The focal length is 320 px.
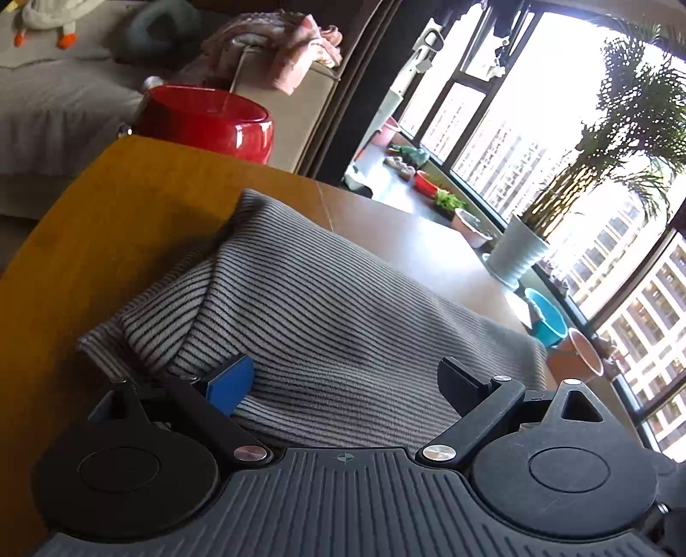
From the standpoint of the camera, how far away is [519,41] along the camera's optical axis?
188.9 centimetres

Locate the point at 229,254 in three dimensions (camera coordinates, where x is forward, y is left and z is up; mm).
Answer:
(157, 58, 15)

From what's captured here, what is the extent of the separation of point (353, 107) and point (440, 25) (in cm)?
229.5

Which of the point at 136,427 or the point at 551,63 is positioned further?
the point at 551,63

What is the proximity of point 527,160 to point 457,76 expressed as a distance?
4.389 feet

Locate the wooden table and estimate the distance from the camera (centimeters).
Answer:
[107, 240], 18.3 centimeters

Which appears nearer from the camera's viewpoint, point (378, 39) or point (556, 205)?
point (378, 39)

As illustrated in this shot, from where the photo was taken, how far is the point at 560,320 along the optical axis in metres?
1.51

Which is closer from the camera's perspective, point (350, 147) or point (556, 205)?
point (350, 147)

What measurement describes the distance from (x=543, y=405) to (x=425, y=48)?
73.51 inches

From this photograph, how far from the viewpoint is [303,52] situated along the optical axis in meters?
0.55

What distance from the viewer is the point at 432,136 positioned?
3.04 m

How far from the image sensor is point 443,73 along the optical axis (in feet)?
9.41

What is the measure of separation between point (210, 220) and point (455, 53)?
3663 mm

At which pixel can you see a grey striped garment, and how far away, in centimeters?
(326, 309), 15.9 centimeters

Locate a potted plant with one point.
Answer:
(518,253)

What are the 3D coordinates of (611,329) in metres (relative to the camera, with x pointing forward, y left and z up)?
(1.395, -1.604, -0.279)

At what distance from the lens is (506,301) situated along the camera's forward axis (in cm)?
40.4

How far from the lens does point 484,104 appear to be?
2.37m

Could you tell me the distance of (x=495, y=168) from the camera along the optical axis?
2353 millimetres
